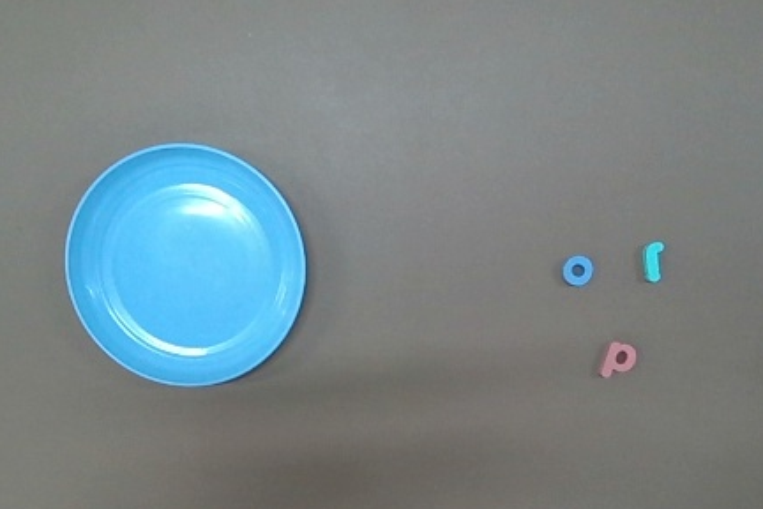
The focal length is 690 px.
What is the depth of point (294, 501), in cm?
61.6
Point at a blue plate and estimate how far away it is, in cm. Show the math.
Position in the image: (184, 248)
Edge pixels: (185, 144), (185, 384)
Size in pixels = 384 - 144 = 240 px
Physical size ≈ 19.8 cm
Distance = focal length × physical size / size in pixels = 690 × 19.8 / 240 = 56.9 cm
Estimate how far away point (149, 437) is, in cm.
60.8
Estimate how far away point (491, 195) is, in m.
0.57
